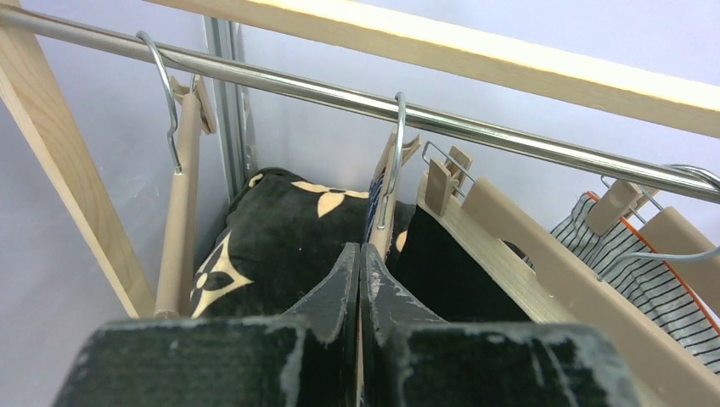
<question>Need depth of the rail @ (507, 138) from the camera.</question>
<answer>Approx. 160 millimeters.</answer>
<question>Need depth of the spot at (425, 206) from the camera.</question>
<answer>Approx. 312 millimeters.</answer>
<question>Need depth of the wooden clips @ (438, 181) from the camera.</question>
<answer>Approx. 277 millimeters.</answer>
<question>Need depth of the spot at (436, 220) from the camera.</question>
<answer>Approx. 305 millimeters.</answer>
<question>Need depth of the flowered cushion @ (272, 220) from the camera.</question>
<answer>Approx. 576 millimeters.</answer>
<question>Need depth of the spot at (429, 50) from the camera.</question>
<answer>Approx. 137 millimeters.</answer>
